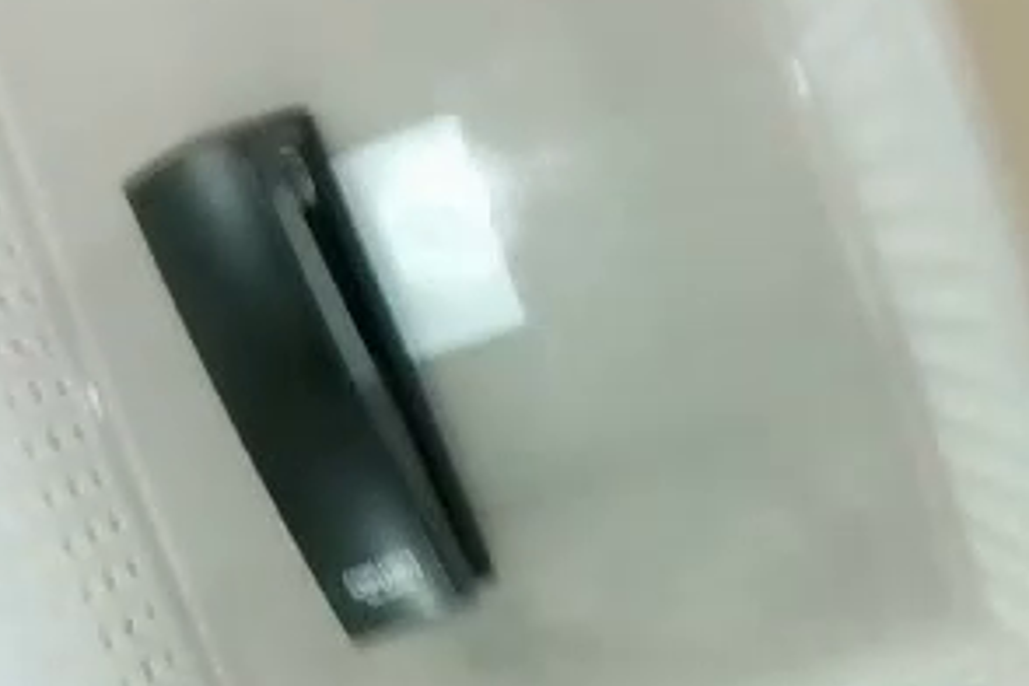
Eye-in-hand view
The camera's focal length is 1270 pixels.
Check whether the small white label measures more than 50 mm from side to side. nope
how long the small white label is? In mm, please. roughly 53 mm
